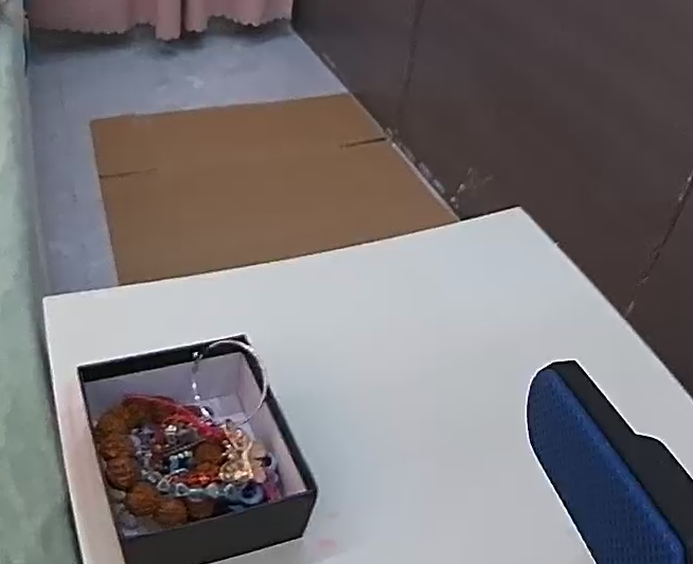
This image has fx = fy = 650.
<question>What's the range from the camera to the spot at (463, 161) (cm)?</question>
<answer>128.7 centimetres</answer>
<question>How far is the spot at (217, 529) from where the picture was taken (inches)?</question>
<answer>12.3 inches</answer>
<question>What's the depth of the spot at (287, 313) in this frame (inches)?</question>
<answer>19.4 inches</answer>
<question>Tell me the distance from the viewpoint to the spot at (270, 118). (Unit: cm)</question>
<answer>154.3 centimetres</answer>
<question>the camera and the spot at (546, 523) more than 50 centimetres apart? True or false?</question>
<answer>False</answer>
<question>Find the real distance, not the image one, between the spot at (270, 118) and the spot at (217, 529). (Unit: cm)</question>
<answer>134.4 centimetres</answer>
